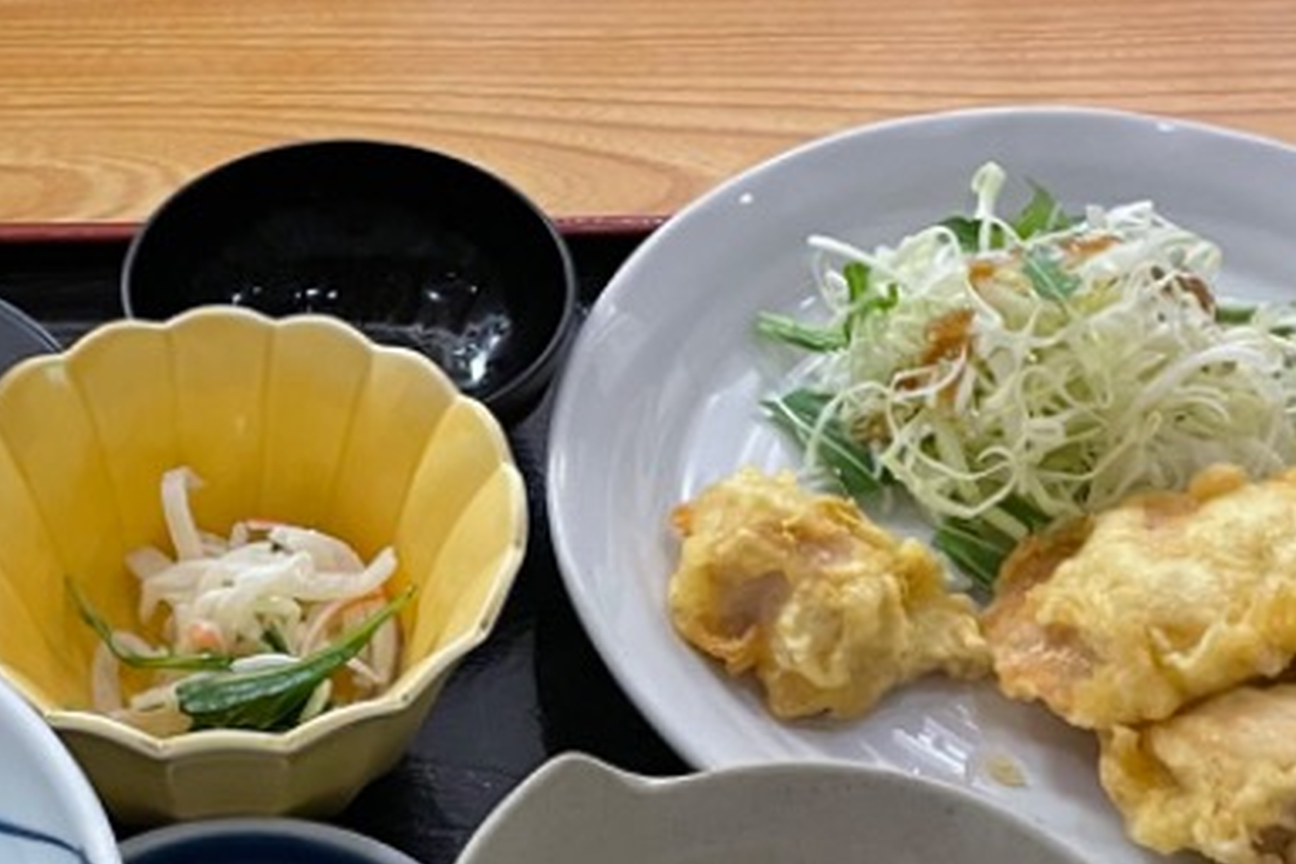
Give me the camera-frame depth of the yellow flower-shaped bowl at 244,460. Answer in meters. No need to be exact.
Roughly 0.61 m from the viewpoint.
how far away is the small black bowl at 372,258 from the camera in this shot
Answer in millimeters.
Its depth is about 666 mm.
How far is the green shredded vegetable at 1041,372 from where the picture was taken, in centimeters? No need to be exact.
64 cm.
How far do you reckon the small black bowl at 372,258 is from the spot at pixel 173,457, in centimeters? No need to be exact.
About 8 cm, straight-line.
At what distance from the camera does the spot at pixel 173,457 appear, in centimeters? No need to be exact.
61 cm from the camera.
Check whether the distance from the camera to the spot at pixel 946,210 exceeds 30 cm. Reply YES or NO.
YES
